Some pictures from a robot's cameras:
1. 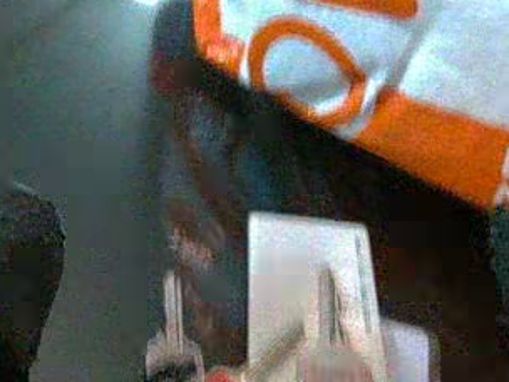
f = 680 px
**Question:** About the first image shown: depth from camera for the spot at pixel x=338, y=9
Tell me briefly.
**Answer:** Roughly 263 millimeters from the viewpoint.

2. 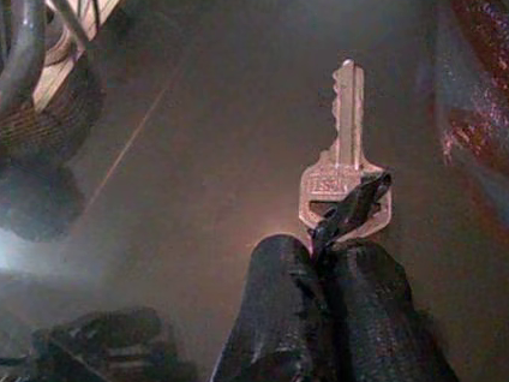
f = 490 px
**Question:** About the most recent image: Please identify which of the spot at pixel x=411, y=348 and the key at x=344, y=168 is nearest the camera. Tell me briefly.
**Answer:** the spot at pixel x=411, y=348

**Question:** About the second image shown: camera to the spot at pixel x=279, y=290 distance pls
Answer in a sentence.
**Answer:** That's 72 millimeters.

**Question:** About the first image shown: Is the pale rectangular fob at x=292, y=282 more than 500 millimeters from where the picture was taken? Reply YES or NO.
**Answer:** NO

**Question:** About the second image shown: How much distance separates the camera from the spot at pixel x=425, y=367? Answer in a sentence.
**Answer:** The camera is 61 millimeters from the spot at pixel x=425, y=367.

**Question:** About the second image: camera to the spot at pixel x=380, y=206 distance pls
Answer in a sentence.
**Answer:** The spot at pixel x=380, y=206 sits about 110 millimeters away.

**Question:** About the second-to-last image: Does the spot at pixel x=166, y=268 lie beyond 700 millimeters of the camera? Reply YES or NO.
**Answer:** NO

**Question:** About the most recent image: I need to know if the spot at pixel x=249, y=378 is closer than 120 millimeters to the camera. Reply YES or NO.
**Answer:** YES

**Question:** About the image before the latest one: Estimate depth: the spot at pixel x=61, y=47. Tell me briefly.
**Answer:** 334 millimeters or so.

